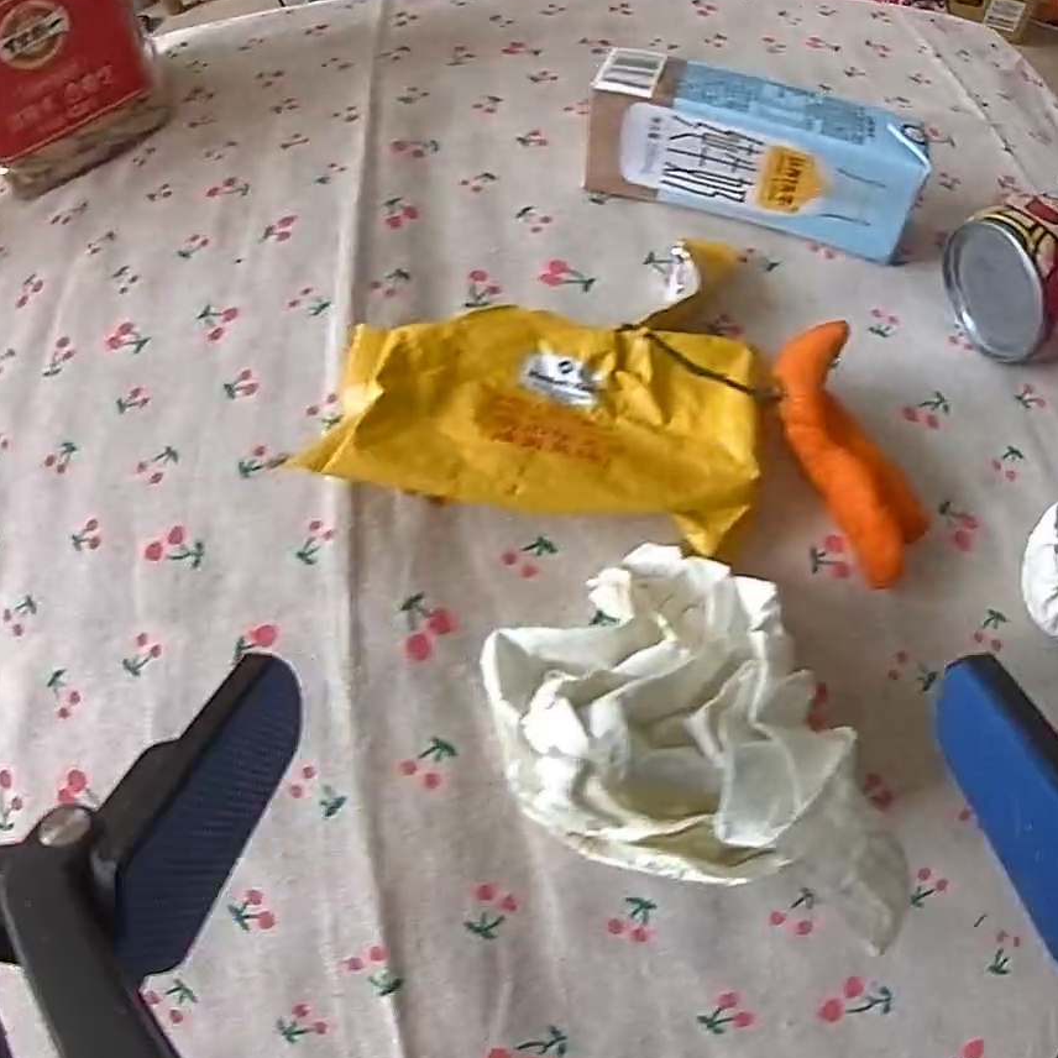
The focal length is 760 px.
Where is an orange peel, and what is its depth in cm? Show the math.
Pixel: (847, 457)
Endpoints: (797, 335), (898, 578)
Span in the image = √((898 - 797)² + (578 - 335)²) = 263 px
Physical span ≈ 7.2 cm
Distance = focal length × physical span / span in the image = 760 × 7.2 / 263 = 20.8 cm
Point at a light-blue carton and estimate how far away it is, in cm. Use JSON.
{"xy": [754, 161], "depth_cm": 24.6}
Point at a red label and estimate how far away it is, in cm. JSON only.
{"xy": [31, 31], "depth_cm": 20.2}
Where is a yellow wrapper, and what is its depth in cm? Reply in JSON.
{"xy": [544, 427], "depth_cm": 20.3}
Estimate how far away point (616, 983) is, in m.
0.145
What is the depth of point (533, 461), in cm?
18.9
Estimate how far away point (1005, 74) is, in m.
0.376
